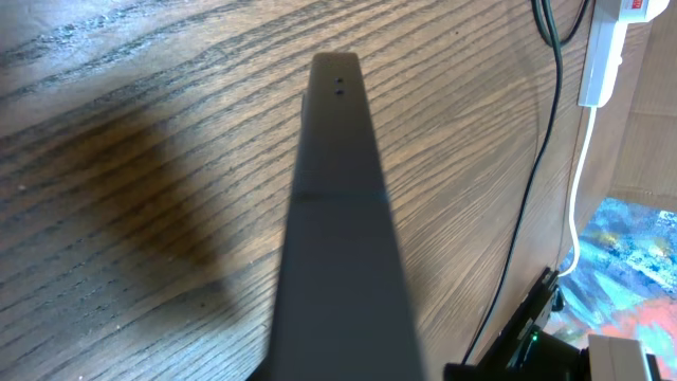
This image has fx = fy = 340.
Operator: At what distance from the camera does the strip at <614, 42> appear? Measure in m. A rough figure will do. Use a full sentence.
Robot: Along the camera's viewing axis, the strip at <614, 42> is 0.40 metres out.
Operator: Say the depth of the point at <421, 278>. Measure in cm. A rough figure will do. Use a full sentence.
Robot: From the viewpoint of this photo, the point at <421, 278> is 28 centimetres away.
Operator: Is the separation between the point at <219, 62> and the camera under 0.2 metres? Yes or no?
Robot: Yes
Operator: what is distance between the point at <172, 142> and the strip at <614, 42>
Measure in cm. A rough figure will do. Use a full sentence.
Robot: The segment joining the point at <172, 142> and the strip at <614, 42> has a length of 49 centimetres.
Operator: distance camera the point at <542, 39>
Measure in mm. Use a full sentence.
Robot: The distance between the lens and the point at <542, 39> is 316 millimetres.
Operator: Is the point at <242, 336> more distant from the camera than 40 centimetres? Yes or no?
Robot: No
